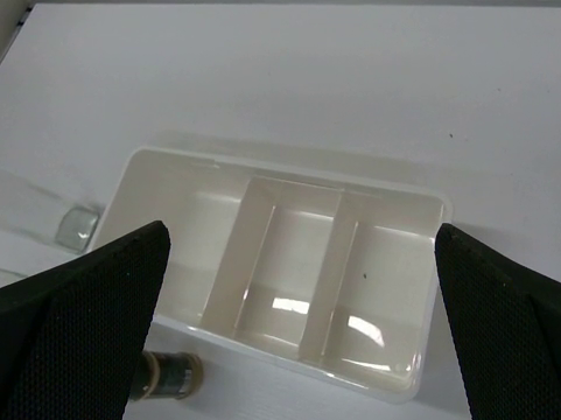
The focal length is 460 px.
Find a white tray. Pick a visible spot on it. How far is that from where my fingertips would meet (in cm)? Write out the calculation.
Where the fingertips would meet: pixel (300, 233), depth: about 14.9 cm
White tray: pixel (303, 271), depth: about 42.2 cm
Forward = object depth - fingertip depth = 42.2 - 14.9 = 27.3 cm
Right of the fingertips: about -0.8 cm
Down from the fingertips: about 7.0 cm
Straight-line distance = sqrt(forward^2 + right^2 + down^2) = sqrt(27.3^2 + (-0.8)^2 + 7.0^2) = 28.2 cm
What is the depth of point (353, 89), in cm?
49.0
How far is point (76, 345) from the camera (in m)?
0.094
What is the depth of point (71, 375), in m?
0.092
